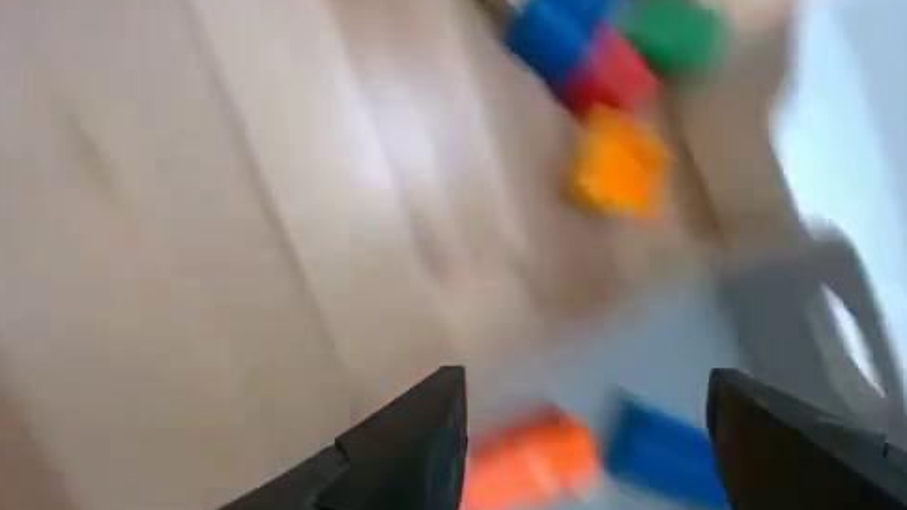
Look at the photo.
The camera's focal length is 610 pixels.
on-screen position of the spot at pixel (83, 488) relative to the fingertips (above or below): below
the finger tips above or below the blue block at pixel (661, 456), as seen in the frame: above
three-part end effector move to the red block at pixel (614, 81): 2.1 cm right, 4.8 cm up and 16.8 cm forward
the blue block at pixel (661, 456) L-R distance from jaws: 4.2 cm right
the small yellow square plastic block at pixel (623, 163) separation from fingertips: 15.9 cm
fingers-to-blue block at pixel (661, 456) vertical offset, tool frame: 10.3 cm down
